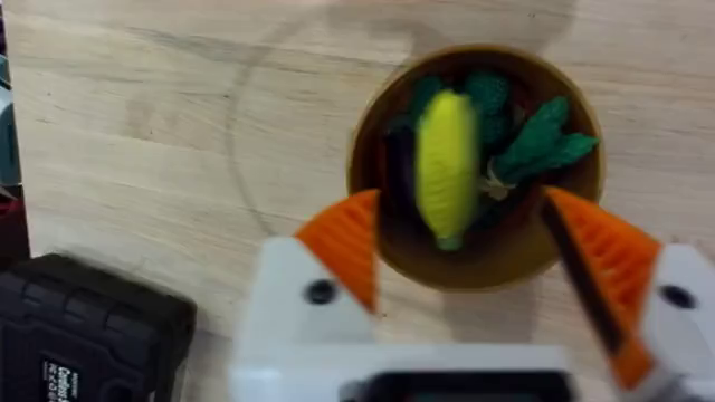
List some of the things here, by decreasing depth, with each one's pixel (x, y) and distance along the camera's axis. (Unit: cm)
1. black plastic case: [72, 331]; 36.9 cm
2. brown bowl: [520, 247]; 26.9 cm
3. green toy broccoli: [488, 92]; 24.7 cm

